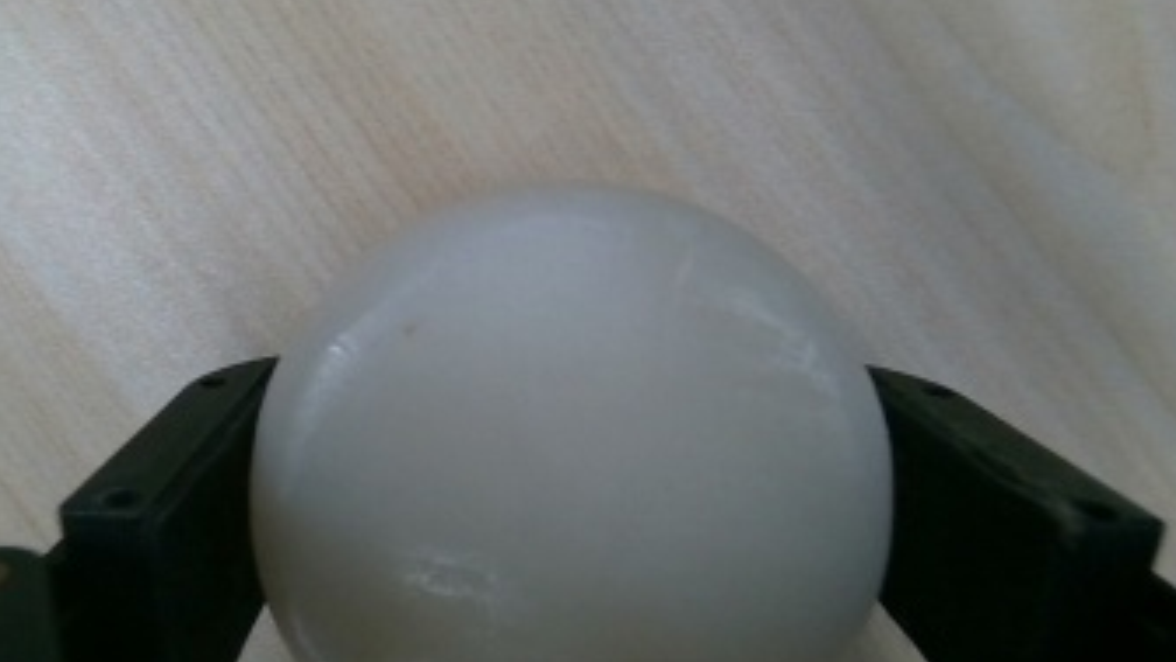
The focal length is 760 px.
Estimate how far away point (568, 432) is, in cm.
7.0
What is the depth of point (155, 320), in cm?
10.5
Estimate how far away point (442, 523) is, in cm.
7.2
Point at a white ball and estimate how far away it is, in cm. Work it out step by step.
Pixel: (572, 485)
Edge pixels: (253, 476), (887, 476)
Size in pixels = 887 - 253 = 634 px
Real size ≈ 6.3 cm
Depth = focal length × real size / size in pixels = 760 × 6.3 / 634 = 7.6 cm
